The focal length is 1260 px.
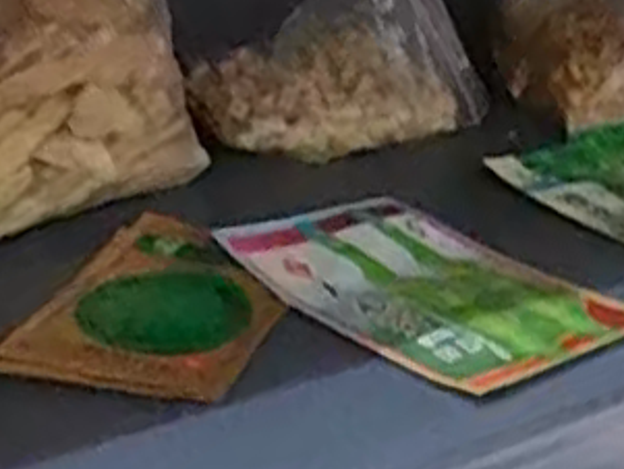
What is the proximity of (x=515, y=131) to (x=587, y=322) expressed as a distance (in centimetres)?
26.7

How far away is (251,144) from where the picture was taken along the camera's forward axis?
0.735m

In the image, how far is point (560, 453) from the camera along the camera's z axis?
1.557 ft

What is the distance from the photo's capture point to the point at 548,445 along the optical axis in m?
0.475

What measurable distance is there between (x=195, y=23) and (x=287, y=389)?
38.5 cm

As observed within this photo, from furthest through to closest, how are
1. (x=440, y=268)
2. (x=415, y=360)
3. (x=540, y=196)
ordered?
(x=540, y=196)
(x=440, y=268)
(x=415, y=360)

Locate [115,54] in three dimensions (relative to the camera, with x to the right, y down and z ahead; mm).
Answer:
(-93, -85, 602)

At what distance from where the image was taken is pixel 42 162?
1.979 feet

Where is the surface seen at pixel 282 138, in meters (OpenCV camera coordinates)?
(-0.017, -0.056, 0.736)

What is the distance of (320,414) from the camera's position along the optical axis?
479mm

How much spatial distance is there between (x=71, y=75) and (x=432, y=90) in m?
0.256

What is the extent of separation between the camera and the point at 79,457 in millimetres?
450

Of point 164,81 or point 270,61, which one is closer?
point 164,81

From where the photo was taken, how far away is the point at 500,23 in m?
0.829

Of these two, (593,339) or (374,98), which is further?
(374,98)

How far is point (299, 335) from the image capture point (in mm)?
530

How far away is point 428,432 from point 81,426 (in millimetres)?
128

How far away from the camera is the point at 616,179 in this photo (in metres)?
0.727

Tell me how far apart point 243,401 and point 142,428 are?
0.041m

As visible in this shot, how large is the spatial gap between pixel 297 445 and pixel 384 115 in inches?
13.23

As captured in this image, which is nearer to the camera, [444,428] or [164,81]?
[444,428]

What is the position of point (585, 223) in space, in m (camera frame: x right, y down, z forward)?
(0.149, -0.006, 0.679)

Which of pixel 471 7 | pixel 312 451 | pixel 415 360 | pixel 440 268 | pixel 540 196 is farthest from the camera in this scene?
pixel 471 7
